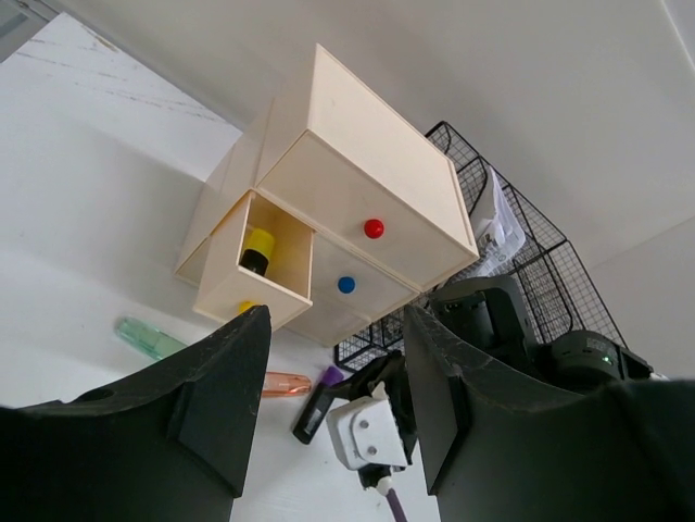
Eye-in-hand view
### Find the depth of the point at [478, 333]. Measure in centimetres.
33.8 centimetres.

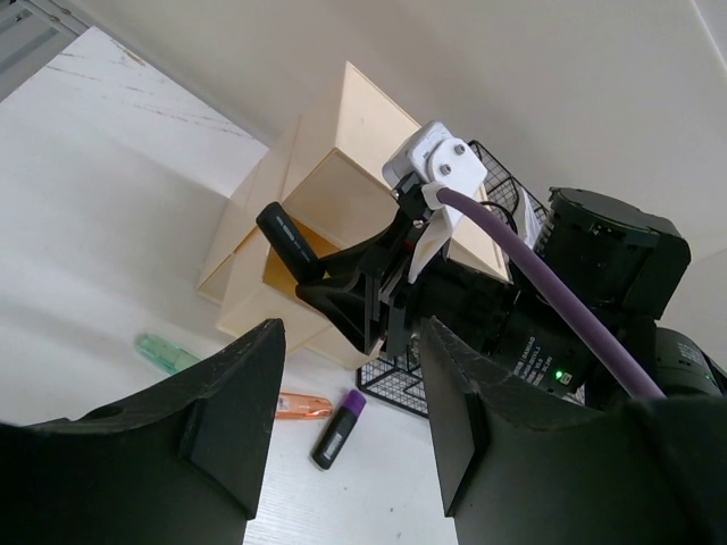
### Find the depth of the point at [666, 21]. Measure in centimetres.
60.1 centimetres.

